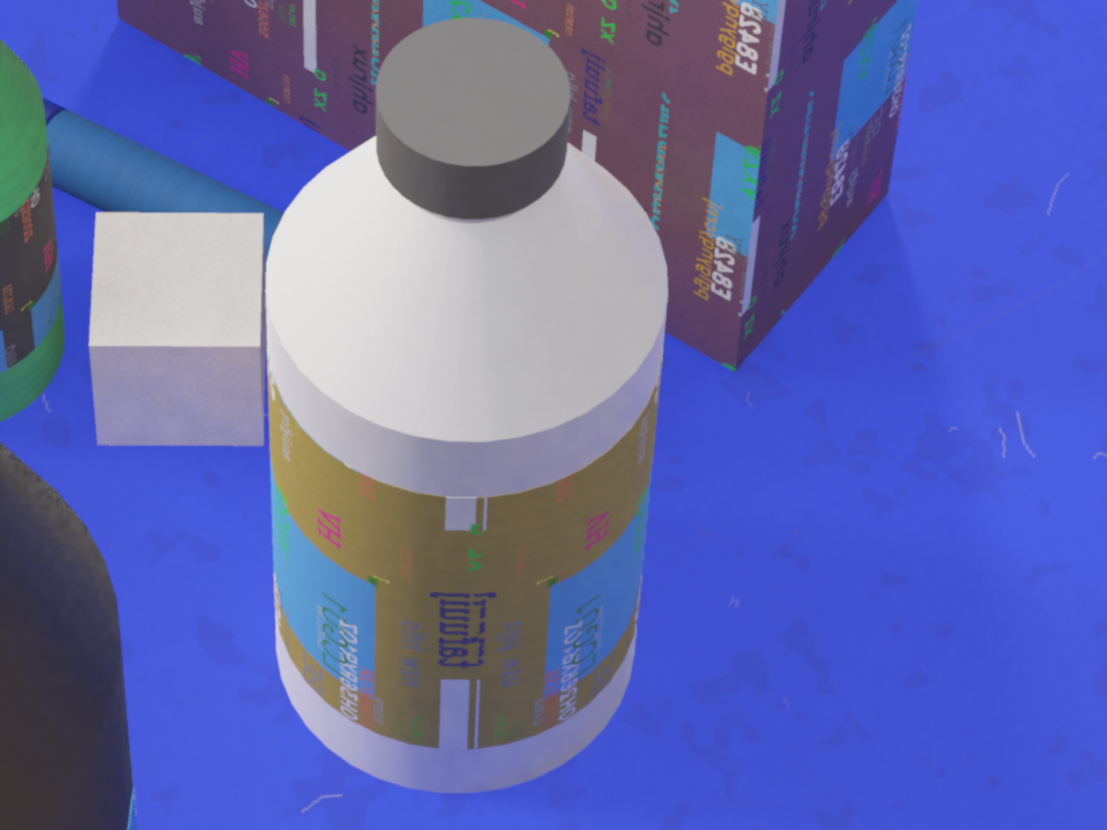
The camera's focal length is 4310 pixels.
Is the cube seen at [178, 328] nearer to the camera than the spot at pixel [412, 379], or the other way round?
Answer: The spot at pixel [412, 379]
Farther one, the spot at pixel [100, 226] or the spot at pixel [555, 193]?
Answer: The spot at pixel [100, 226]
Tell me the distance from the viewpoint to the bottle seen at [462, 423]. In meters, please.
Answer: 0.681 m
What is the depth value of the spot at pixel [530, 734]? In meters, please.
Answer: 0.758 m
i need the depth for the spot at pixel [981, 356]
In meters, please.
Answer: 0.831 m
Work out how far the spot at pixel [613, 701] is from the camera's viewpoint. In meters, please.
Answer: 0.776 m
